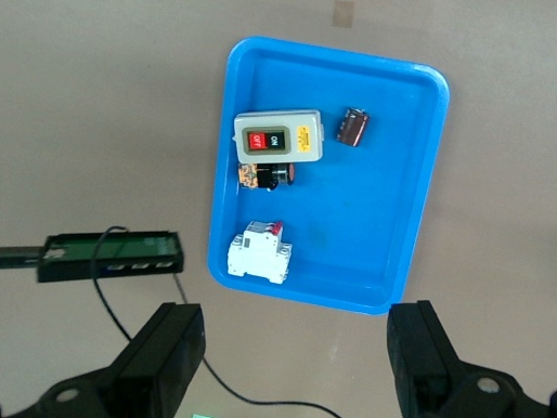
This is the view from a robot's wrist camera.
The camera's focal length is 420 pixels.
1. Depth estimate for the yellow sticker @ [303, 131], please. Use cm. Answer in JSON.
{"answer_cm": 48.4}
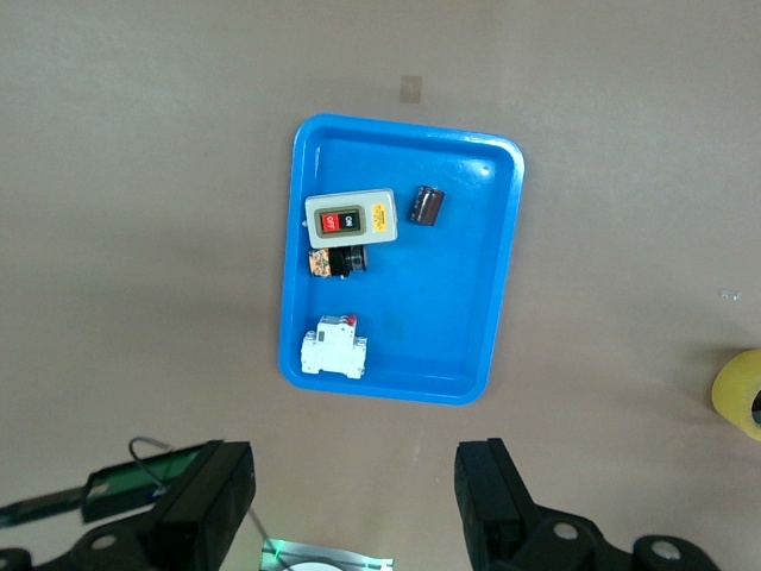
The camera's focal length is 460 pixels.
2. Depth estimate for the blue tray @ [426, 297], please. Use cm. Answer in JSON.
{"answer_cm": 58.7}
